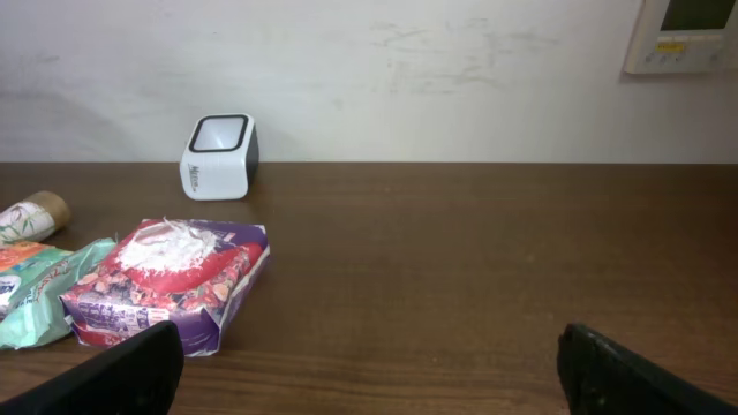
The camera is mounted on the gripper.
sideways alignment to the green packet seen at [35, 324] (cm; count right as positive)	-25.0
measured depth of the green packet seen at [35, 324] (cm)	27.9
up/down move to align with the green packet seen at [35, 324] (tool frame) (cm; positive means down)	12.6
